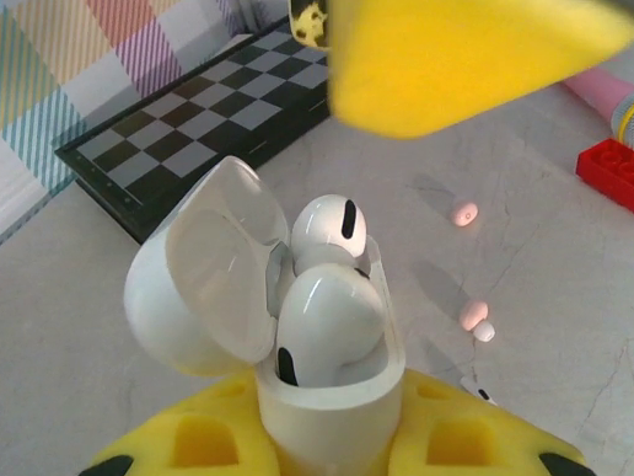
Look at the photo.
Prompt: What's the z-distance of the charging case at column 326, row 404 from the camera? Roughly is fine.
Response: 59 millimetres.

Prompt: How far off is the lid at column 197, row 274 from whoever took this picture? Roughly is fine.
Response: 60 millimetres.

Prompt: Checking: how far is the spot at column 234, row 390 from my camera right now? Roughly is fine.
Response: 77 millimetres.

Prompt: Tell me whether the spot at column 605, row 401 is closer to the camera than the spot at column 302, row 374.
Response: No.

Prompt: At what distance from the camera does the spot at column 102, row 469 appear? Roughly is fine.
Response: 61 millimetres.

